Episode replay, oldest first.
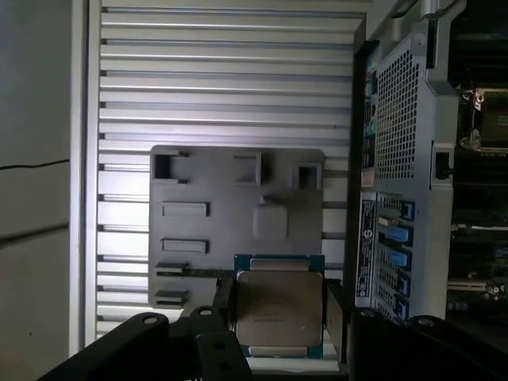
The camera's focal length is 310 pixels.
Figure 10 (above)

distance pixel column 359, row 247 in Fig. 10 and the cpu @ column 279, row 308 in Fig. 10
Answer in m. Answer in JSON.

{"estimate_m": 0.253}

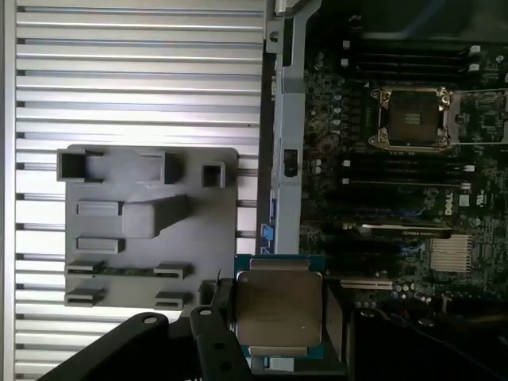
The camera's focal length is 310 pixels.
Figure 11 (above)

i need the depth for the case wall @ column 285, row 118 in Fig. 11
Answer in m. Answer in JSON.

{"estimate_m": 0.224}

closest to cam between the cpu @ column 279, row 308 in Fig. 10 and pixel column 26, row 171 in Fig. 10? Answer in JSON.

{"estimate": "cpu @ column 279, row 308 in Fig. 10"}

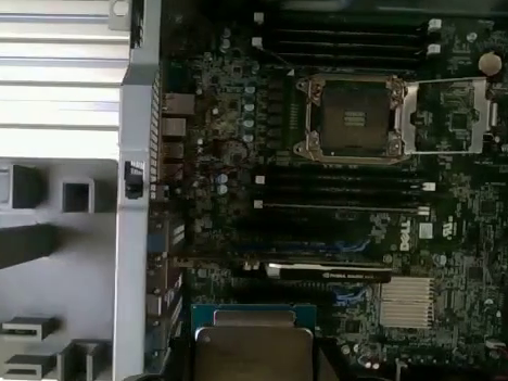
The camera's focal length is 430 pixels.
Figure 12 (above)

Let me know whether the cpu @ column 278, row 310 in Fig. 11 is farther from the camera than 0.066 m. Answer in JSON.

{"estimate": true}

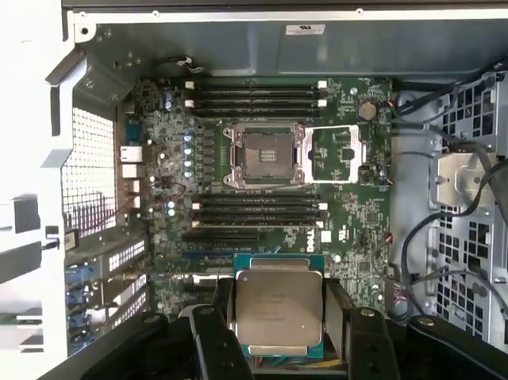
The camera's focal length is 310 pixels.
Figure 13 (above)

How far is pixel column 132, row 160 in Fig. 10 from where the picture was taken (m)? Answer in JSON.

{"estimate_m": 0.402}

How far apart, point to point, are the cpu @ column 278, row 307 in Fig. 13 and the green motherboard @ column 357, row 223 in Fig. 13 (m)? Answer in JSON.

{"estimate_m": 0.241}

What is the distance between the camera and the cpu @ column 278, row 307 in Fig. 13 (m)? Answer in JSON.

{"estimate_m": 0.155}

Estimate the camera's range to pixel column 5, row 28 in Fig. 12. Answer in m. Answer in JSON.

{"estimate_m": 0.391}

